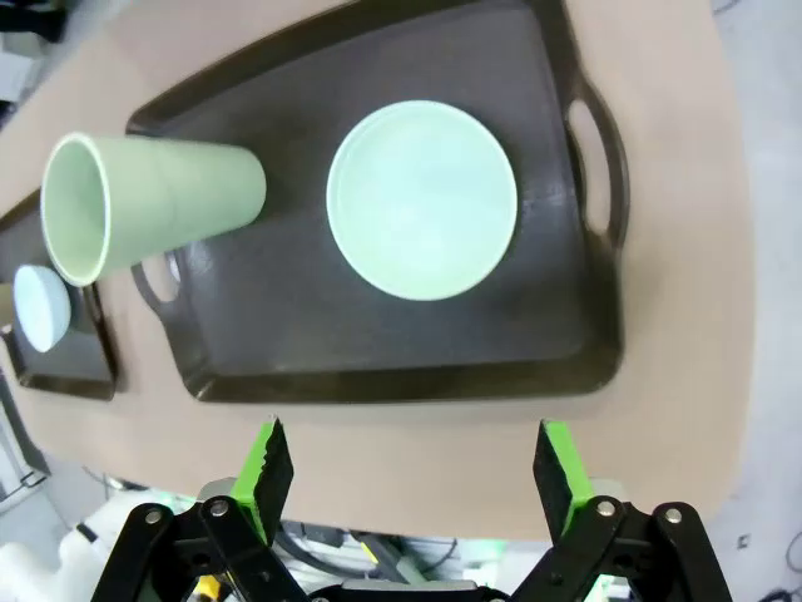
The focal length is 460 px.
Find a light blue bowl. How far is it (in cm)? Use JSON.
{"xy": [38, 307], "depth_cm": 44.5}
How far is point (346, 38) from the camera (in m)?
0.293
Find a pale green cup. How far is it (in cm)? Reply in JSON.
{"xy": [152, 207], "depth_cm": 22.9}
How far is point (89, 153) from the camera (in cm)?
22.2
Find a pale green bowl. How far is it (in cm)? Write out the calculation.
Location: (420, 198)
Endpoints: (422, 100), (422, 300)
Apparent size = 300 − 100 = 200 px
Real size ≈ 11.6 cm
Distance from the camera = focal length × real size / apparent size = 460 × 11.6 / 200 = 26.7 cm
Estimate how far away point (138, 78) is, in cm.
36.9
